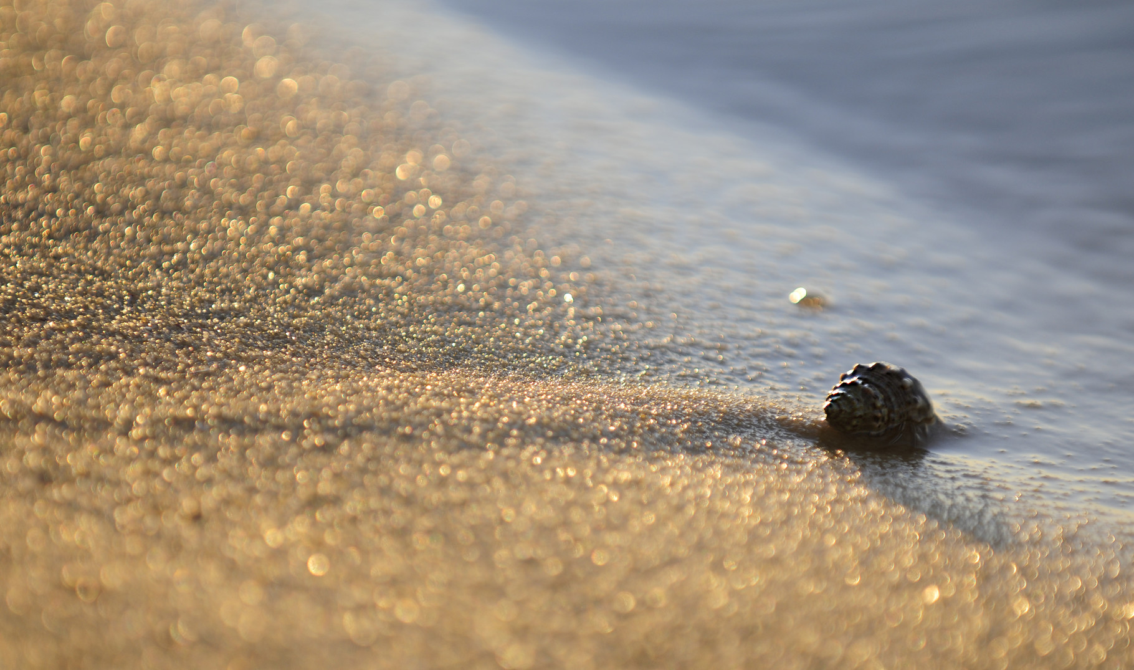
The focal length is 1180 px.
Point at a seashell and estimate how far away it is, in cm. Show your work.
Location: (880, 405)
Endpoints: (827, 394), (937, 416)
Size in the image = √((937 - 827)² + (416 - 394)²) = 112 px
Actual size ≈ 1.7 cm
Depth = focal length × actual size / size in the image = 1180 × 1.7 / 112 = 17.9 cm
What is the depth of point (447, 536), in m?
0.134
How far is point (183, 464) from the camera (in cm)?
13.9
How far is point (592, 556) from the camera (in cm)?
13.4
